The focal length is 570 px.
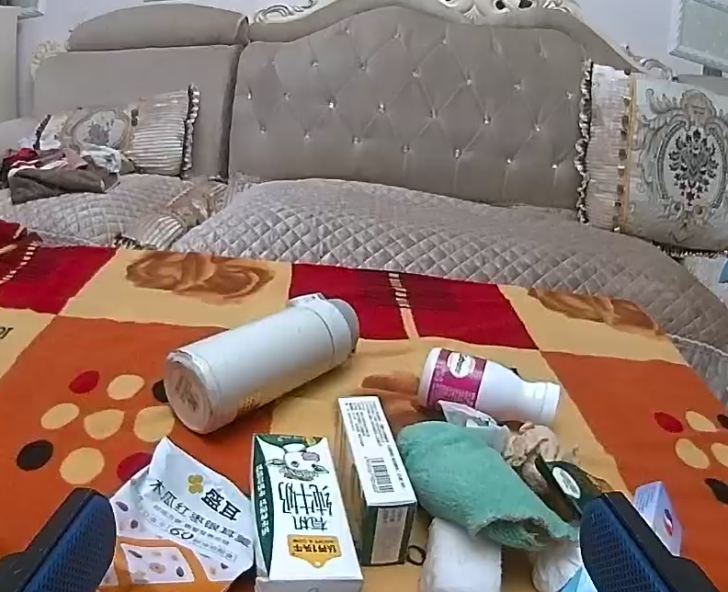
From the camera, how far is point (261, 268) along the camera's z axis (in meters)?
0.712

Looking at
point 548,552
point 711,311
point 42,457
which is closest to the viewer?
point 548,552

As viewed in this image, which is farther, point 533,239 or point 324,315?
point 533,239

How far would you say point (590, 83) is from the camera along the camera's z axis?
152.1 centimetres

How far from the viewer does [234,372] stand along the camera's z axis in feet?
1.260

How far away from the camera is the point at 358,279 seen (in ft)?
2.295

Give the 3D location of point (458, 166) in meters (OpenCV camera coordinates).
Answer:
(0.286, -0.395, 1.679)

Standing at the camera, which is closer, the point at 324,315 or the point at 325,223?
the point at 324,315

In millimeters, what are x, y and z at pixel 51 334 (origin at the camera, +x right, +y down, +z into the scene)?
(-314, 33, 507)

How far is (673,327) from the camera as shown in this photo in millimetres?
1188

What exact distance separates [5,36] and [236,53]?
1.035 metres

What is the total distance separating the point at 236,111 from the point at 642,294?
1353mm

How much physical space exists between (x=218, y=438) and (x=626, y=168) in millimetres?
1484

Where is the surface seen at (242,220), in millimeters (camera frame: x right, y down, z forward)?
(-285, -181, 1309)

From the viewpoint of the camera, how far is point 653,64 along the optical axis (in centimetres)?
172.7

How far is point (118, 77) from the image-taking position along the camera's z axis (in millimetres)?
1787

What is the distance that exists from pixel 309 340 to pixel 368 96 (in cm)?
138.6

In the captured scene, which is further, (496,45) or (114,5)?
(114,5)

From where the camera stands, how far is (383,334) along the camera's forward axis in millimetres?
572

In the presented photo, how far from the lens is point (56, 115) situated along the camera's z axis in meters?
1.807

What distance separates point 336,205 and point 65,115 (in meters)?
1.159

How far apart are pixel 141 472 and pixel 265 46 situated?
5.724ft

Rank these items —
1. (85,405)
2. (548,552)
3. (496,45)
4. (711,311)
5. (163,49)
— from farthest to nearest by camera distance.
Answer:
(163,49), (496,45), (711,311), (85,405), (548,552)
